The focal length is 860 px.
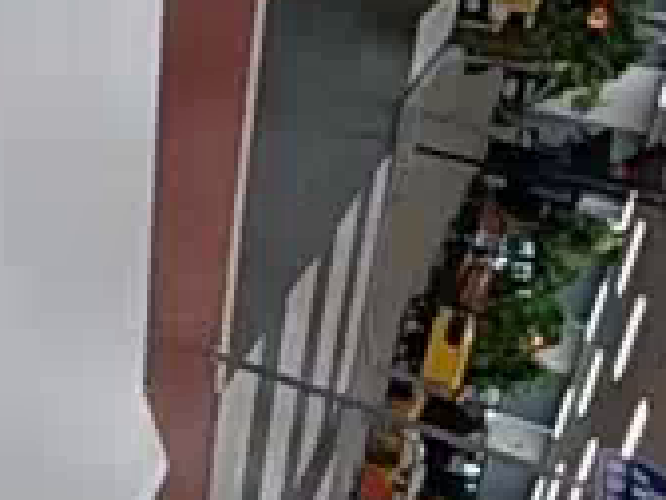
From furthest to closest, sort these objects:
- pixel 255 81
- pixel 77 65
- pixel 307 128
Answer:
pixel 307 128 > pixel 255 81 > pixel 77 65

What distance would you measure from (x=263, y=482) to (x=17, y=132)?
5.186 metres

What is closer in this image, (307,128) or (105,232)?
(105,232)

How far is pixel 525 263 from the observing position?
1057.3cm

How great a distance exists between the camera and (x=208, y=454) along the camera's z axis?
4156 millimetres

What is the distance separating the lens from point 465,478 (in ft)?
32.186

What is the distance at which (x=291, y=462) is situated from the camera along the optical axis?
6045 mm

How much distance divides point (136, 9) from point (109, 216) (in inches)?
5.72

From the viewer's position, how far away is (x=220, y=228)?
3544mm

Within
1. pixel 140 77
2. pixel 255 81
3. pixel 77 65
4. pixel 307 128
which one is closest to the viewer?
pixel 77 65

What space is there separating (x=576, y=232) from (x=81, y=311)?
34.370 ft

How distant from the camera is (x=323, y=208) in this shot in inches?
201.64

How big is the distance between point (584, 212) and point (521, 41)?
2.563 metres

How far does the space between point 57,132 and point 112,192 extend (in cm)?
9.9

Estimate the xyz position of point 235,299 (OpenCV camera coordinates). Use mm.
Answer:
(-452, 224, 3947)

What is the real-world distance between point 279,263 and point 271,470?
5.588 ft

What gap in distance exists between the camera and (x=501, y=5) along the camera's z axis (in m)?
8.603

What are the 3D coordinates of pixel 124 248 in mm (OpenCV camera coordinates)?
(-155, -1, 628)

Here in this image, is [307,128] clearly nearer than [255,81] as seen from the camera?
No

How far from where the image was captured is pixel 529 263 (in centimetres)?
1057.4

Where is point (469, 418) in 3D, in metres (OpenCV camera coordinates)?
(1.446, 1.860, 10.370)

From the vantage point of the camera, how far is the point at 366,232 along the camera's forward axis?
6.584 m

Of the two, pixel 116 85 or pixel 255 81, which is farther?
pixel 255 81
